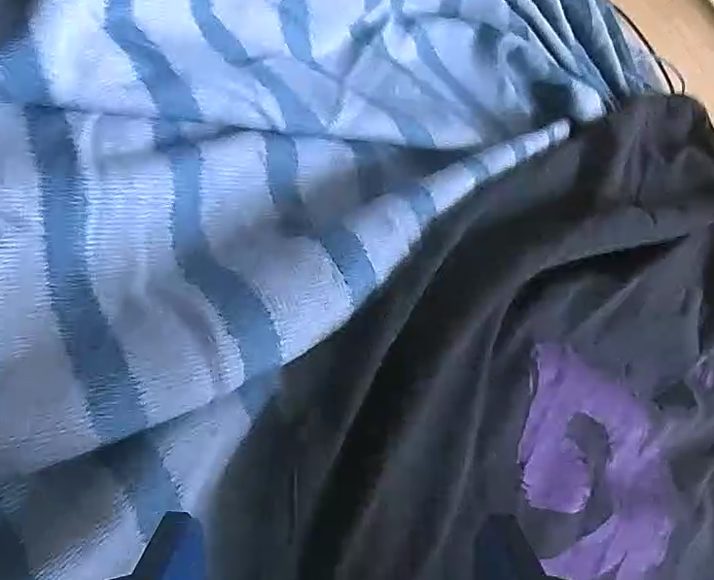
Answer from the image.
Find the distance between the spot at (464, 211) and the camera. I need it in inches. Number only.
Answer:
9.3
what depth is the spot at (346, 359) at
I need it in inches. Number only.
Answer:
7.6
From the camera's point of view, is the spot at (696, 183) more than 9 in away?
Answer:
yes
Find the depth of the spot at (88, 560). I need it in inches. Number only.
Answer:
5.0
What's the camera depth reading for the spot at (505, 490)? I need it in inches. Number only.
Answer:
8.4
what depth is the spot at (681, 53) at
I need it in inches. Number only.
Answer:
19.2
